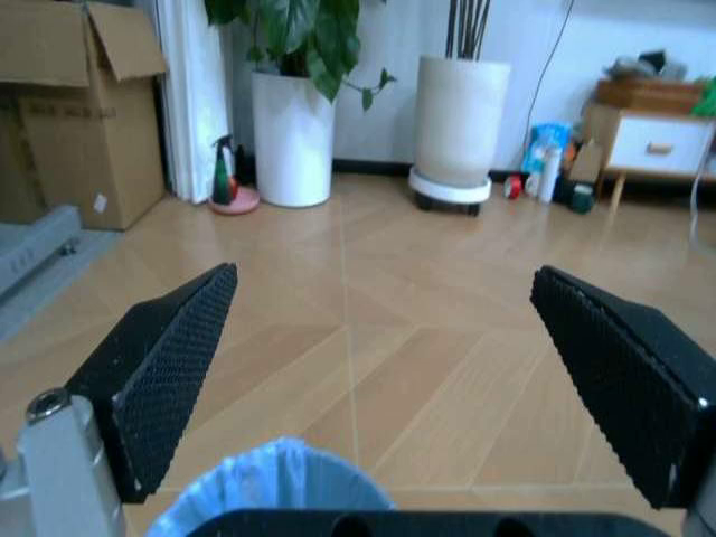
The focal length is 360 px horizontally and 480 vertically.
Of the spot at <392, 292> and the spot at <690, 216>, the one in front from the camera's view is the spot at <392, 292>.
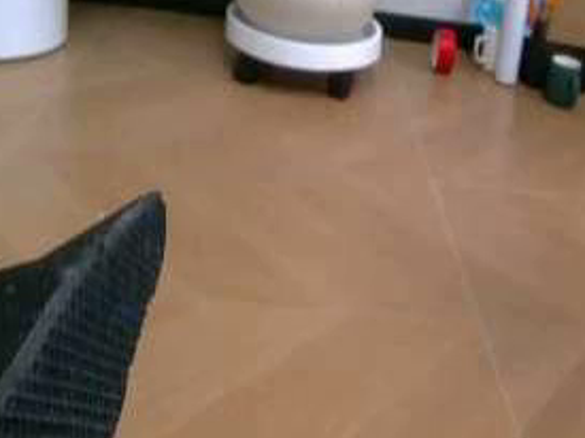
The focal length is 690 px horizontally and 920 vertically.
Of the spot at <320, 341> and the spot at <122, 120>, the one in front from the camera's view is the spot at <320, 341>.
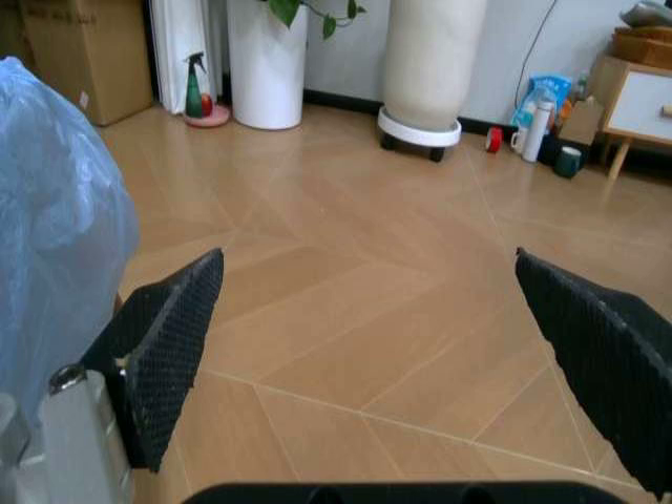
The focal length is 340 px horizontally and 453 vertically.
Of the spot at <146, 145> and the spot at <353, 57>, the one in front from the camera's view is the spot at <146, 145>.
